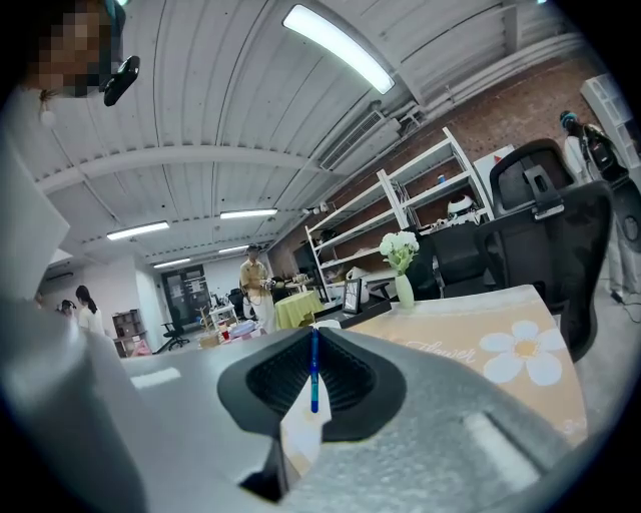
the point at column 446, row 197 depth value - 1.72 meters
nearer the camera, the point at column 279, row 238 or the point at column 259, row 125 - The point at column 259, row 125
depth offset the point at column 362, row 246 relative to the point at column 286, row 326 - 1.21 meters
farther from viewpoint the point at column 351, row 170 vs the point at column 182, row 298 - The point at column 182, row 298
